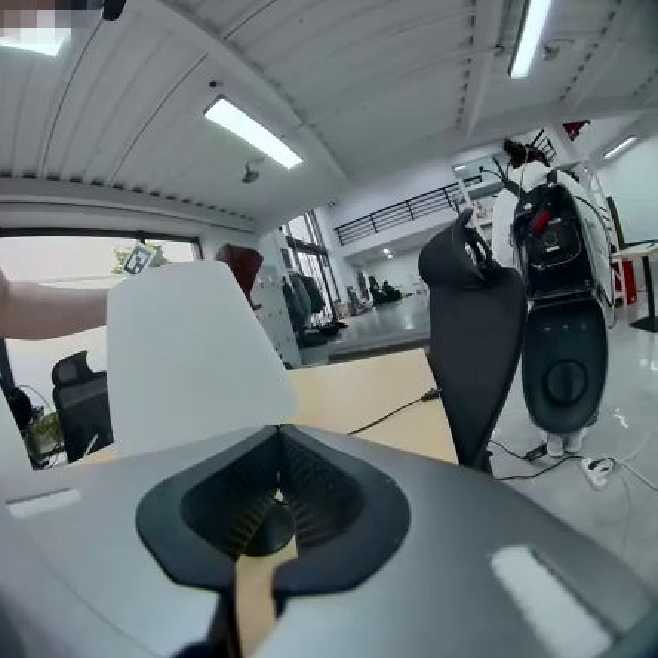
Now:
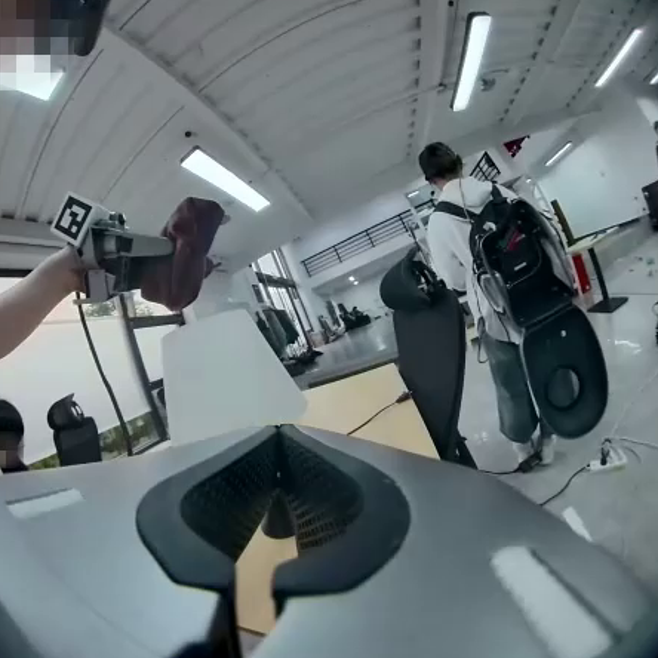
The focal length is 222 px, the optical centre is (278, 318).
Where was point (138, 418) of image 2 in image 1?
hidden
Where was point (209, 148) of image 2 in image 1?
[236, 98]
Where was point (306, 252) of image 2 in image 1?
[340, 219]
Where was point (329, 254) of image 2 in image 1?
[365, 223]
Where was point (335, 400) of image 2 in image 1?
[350, 382]
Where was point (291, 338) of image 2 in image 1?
[316, 307]
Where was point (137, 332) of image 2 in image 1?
hidden
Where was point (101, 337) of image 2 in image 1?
hidden
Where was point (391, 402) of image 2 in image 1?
[415, 399]
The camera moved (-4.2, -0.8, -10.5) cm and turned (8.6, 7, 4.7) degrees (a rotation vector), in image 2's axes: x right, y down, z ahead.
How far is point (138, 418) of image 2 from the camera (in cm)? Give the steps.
Match in image 1: hidden, so can't triangulate
Depth ≈ 223.4 cm
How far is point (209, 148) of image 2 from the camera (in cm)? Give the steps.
Match in image 1: (236, 98)
Lens distortion: too large to triangulate
Depth ≈ 173.9 cm
